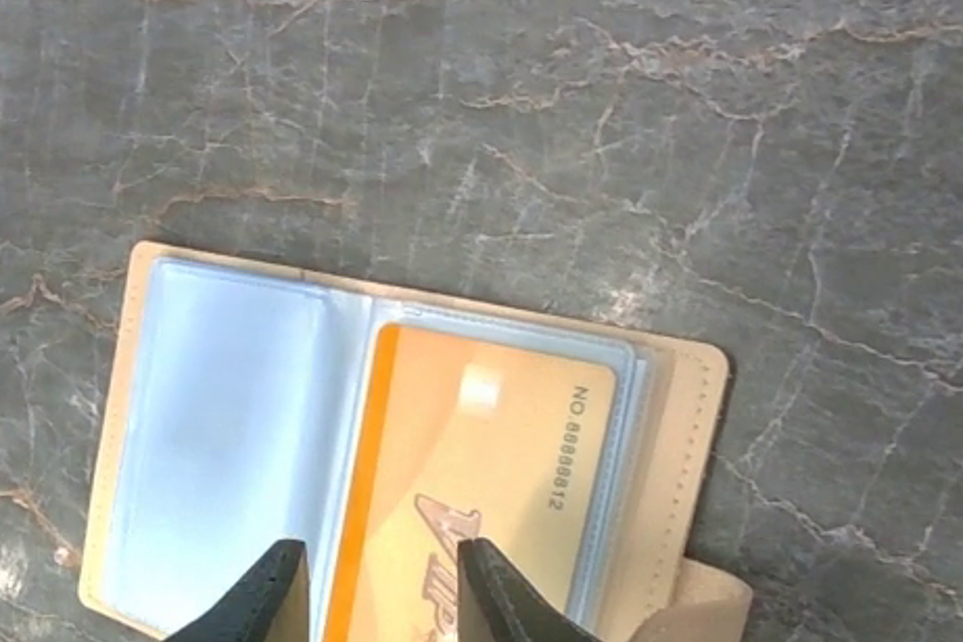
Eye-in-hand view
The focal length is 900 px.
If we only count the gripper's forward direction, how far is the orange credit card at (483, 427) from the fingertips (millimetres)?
approx. 42 mm

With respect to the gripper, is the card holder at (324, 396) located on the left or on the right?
left

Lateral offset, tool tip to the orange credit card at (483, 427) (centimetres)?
right 2.0 cm

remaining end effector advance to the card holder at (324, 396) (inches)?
approx. 2.4 in

